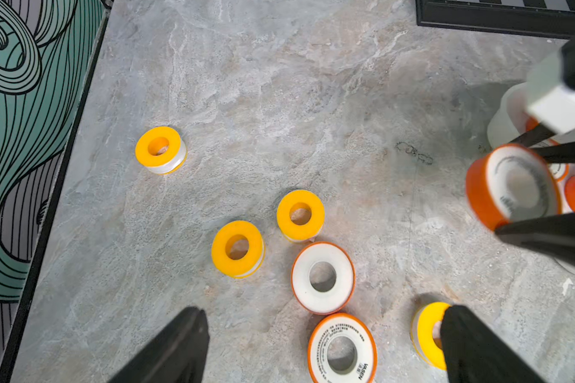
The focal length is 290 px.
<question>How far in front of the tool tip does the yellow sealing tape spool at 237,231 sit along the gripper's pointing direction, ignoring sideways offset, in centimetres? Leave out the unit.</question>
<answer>20.5</answer>
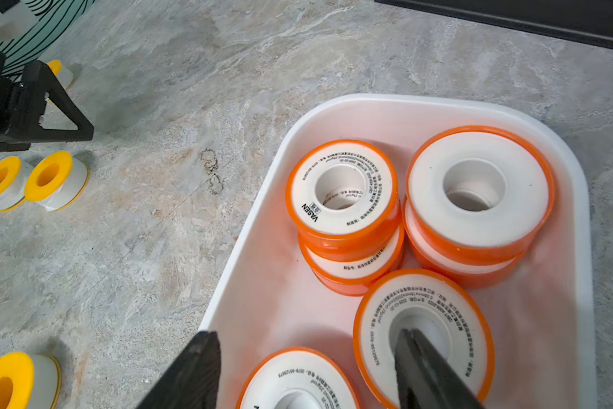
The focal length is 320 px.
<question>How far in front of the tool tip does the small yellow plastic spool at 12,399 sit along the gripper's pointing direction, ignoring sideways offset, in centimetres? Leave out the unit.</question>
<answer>6.9</answer>
